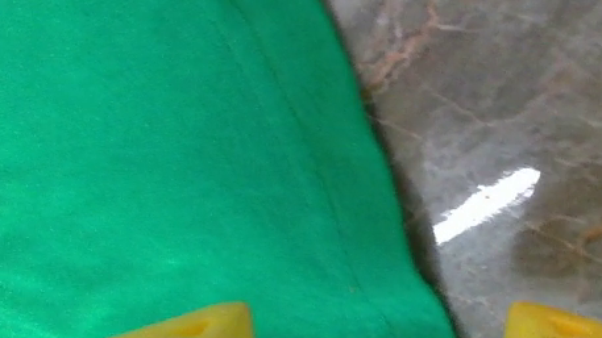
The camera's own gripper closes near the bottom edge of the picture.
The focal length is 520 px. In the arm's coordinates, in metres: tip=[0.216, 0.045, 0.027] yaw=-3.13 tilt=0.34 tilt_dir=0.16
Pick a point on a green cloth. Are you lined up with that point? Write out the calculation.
Green cloth: at (165, 153)
Where the gripper would land: (400, 276)
Gap right in the picture ≈ -0.050 m
Gap up in the picture ≈ 0.022 m
Picture right, in the arm's axes = (cos(yaw), sin(yaw)) = (cos(-3.13), sin(-3.13)) = (-1.000, -0.012)
Picture up, in the arm's axes = (-sin(yaw), cos(yaw)) = (0.012, -1.000)
Move = gap right · picture right + gap up · picture up = -0.050 · (-1.000, -0.012) + 0.022 · (0.012, -1.000) = (0.050, -0.021) m
Goal = tip + move = (0.216, 0.045) + (0.050, -0.021) = (0.266, 0.024) m
Distance to move = √(0.050² + (-0.021)²) = 0.054 m
Lined up (within 0.02 m)? 0.054 ≥ 0.02, so no
